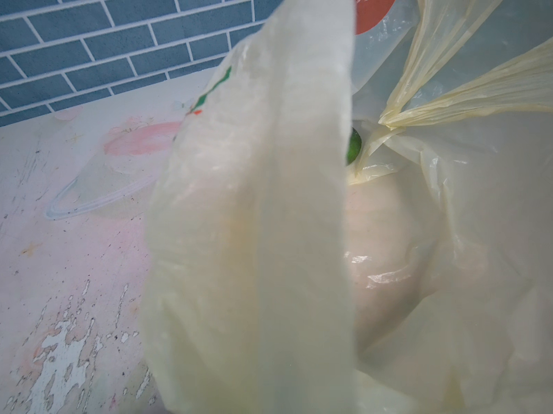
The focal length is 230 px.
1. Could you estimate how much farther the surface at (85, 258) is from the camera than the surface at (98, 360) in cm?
6.5
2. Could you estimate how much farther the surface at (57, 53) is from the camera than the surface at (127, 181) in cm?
9.9
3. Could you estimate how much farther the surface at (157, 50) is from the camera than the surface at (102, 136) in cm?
10.0
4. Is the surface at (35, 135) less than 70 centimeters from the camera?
yes
